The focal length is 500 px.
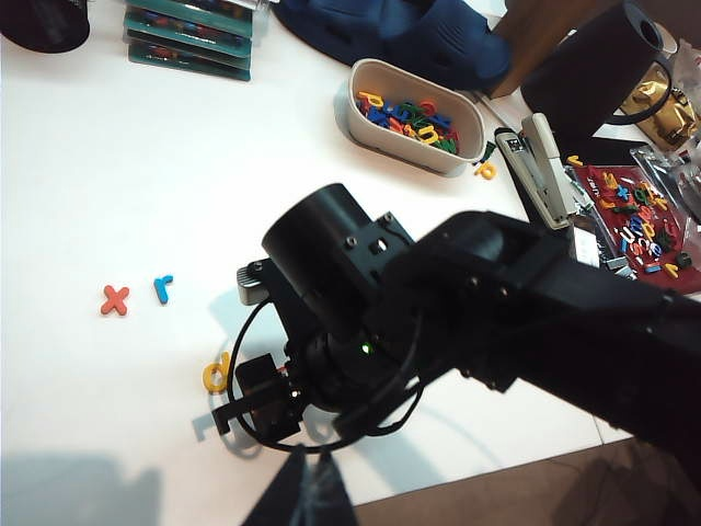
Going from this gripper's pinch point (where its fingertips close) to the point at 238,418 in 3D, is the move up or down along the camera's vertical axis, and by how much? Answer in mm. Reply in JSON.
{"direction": "down", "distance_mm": 70}

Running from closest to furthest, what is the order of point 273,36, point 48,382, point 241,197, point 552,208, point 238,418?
point 238,418
point 48,382
point 241,197
point 273,36
point 552,208

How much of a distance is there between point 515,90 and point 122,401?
0.695 metres

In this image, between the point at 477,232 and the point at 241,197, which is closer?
the point at 477,232

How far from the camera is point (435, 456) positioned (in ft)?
1.543

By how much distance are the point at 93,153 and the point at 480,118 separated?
45.6 cm

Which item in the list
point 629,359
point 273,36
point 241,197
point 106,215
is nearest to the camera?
point 629,359

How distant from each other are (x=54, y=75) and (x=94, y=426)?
0.343 m

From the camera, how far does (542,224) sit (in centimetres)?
68.7

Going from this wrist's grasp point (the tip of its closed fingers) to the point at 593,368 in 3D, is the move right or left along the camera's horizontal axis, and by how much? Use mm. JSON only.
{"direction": "right", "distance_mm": 92}

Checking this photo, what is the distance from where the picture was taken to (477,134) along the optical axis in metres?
0.651

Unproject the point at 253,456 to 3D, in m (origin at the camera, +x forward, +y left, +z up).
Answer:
(0.408, 0.087, -0.157)

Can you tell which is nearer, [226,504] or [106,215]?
[226,504]

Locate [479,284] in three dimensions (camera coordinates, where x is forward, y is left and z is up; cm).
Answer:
(19.7, -4.7, -0.8)

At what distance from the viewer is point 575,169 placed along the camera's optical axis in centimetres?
76.2

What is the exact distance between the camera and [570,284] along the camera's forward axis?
0.197 meters

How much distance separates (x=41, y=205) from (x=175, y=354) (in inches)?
6.84

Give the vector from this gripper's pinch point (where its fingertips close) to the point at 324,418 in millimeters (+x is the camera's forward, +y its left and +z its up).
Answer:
(349, 22, -99)

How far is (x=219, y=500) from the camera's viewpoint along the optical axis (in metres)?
0.385

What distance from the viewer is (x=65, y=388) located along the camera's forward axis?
14.83 inches

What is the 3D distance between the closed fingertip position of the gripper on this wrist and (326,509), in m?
0.017

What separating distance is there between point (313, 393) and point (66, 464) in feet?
0.613

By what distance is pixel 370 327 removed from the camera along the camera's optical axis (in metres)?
0.241

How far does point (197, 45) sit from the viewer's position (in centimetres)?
54.6

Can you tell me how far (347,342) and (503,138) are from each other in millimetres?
543

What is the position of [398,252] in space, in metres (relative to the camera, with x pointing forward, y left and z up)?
(0.267, -0.021, 0.006)

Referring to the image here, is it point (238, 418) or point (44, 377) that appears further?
point (44, 377)
